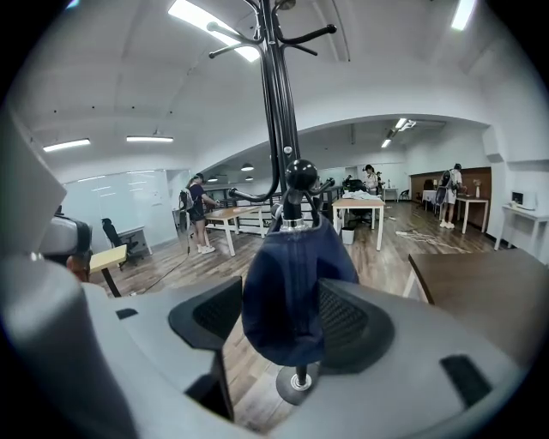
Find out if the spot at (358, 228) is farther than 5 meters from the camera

nope

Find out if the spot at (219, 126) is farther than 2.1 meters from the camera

yep

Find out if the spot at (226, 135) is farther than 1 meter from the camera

yep

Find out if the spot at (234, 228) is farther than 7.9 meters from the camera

nope

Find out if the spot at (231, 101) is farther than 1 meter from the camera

yep

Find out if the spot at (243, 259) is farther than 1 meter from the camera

yep

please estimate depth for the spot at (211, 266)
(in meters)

1.97

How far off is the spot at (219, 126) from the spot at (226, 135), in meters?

0.42

